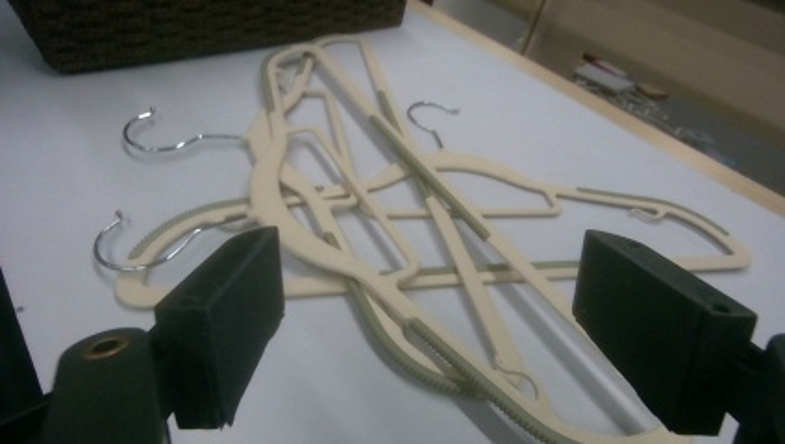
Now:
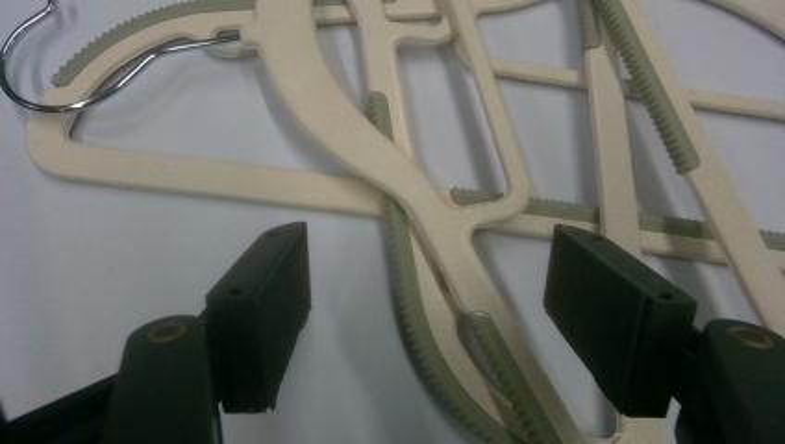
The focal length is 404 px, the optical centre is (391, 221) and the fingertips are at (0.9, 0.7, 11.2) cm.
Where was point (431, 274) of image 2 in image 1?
[382, 310]
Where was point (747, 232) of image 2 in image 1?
[525, 263]
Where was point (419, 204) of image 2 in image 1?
[364, 275]
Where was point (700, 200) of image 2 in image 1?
[498, 252]
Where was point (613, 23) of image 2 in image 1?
[433, 185]
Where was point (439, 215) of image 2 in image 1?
[377, 279]
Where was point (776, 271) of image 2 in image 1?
[545, 278]
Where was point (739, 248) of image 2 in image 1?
[525, 271]
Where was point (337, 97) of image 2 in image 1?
[308, 235]
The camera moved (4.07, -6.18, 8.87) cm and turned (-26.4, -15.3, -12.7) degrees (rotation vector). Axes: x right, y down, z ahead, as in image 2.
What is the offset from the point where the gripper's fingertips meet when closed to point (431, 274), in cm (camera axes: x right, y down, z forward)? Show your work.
Match in image 1: (382, 310)
Lens distortion: small
With the camera's turn undone = (382, 310) rotated by (26.4, 15.3, 12.7) degrees = (494, 129)
Parallax in y = 129 − 274 = -145 px
Pixels from centre = 129 − 221 = -92 px
Depth = (focal length × move down − pixels from centre × move ahead) ÷ parallax = (404 × (-6.18) − (-92) × 8.87) ÷ (-145) = (-2496.72 − (-816.04)) ÷ (-145) = -1680.68 ÷ (-145) = 11.6 cm
Right of the camera = (x − centre x) × depth ÷ focal length = (431 − 391) × 11.6 ÷ 404 = 1.1 cm
Down from the camera = (y − centre y) × depth ÷ focal length = (274 − 221) × 11.6 ÷ 404 = 1.5 cm
Offset = (right, down, depth) − fingertips = (1.1, 1.5, 11.6) − (0.9, 0.7, 11.2) = (0.2, 0.8, 0.4) cm
Would the fingertips close on that exact spot? yes
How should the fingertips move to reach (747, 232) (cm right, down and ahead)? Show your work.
Match in image 1: (525, 263)
Lens distortion: small
With the camera's turn undone = (525, 263) rotated by (26.4, 15.3, 12.7) degrees = (678, 112)
Parallax in y = 112 − 232 = -120 px
Pixels from centre = 112 − 221 = -109 px
Depth = (focal length × move down − pixels from centre × move ahead) ÷ parallax = (404 × (-6.18) − (-109) × 8.87) ÷ (-120) = (-2496.72 − (-966.83)) ÷ (-120) = -1529.89 ÷ (-120) = 12.7 cm
Right of the camera = (x − centre x) × depth ÷ focal length = (747 − 391) × 12.7 ÷ 404 = 11.2 cm
Down from the camera = (y − centre y) × depth ÷ focal length = (232 − 221) × 12.7 ÷ 404 = 0.3 cm
Offset = (right, down, depth) − fingertips = (11.2, 0.3, 12.7) − (0.9, 0.7, 11.2) = (10.3, -0.4, 1.5) cm
Would the fingertips close on that exact spot? no
